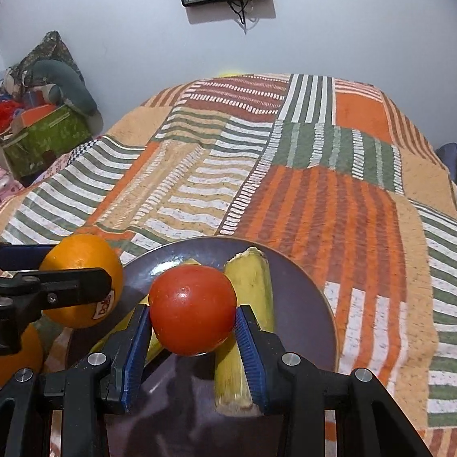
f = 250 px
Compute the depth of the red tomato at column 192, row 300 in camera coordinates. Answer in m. 0.107
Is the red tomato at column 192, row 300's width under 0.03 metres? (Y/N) N.
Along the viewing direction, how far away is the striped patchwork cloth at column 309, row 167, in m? 0.295
